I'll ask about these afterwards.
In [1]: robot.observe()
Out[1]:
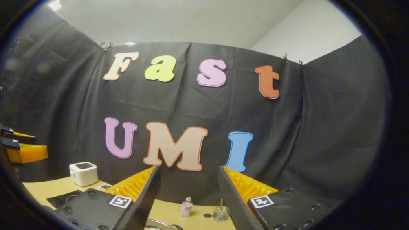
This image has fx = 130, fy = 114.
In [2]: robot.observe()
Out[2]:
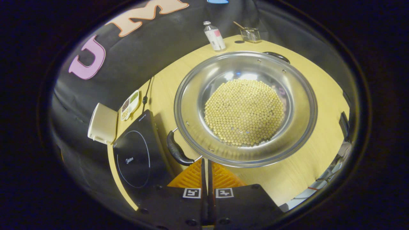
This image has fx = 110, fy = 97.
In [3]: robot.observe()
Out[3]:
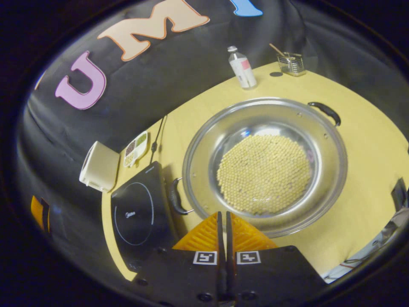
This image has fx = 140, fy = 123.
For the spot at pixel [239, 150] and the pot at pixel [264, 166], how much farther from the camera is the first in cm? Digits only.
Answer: 4.5
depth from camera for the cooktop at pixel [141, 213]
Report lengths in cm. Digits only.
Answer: 27.7
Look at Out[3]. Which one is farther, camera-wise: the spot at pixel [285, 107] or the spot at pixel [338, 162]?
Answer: spot at pixel [285, 107]
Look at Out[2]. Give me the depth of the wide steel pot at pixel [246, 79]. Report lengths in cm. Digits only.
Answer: 21.5
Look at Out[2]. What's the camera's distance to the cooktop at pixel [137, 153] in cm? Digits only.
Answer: 21.3
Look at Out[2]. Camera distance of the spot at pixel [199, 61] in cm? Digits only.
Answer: 38.8
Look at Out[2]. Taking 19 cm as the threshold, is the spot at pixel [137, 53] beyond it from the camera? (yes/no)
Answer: yes
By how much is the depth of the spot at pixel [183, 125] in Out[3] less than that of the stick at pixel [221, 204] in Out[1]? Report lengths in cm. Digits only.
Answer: 17.8
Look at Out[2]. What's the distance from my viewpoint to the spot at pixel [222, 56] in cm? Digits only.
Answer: 20.0
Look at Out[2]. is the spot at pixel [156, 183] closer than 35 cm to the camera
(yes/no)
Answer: yes
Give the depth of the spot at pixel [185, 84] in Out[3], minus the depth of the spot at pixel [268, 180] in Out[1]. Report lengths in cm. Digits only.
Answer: -21.3
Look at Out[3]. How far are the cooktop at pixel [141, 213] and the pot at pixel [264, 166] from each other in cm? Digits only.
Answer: 30.6
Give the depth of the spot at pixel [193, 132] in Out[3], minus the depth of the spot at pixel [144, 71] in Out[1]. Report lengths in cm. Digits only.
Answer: -38.9
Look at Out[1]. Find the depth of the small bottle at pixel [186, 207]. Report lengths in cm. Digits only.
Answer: 53.7
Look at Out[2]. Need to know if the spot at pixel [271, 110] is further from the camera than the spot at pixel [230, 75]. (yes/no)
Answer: no
